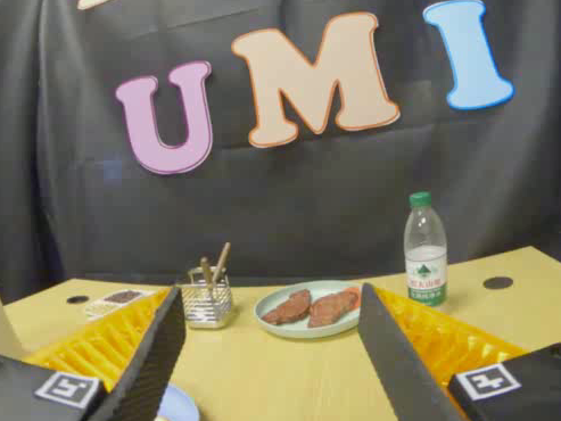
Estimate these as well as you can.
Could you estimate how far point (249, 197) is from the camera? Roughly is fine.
Approx. 90 cm.
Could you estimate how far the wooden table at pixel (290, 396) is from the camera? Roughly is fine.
Approx. 41 cm.
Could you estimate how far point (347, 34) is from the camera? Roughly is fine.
Approx. 77 cm.
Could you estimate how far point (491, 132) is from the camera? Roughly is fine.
Approx. 73 cm.
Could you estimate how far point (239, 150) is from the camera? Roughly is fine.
Approx. 89 cm.
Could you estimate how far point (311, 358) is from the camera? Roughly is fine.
Approx. 49 cm.
